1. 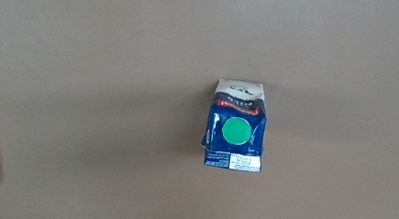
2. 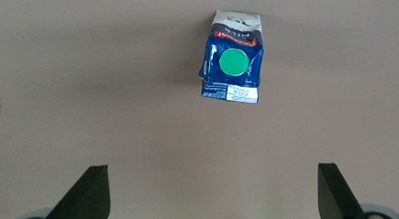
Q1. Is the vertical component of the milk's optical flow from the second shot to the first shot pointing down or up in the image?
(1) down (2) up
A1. 1

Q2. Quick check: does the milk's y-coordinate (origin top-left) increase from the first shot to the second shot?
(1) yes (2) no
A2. 2

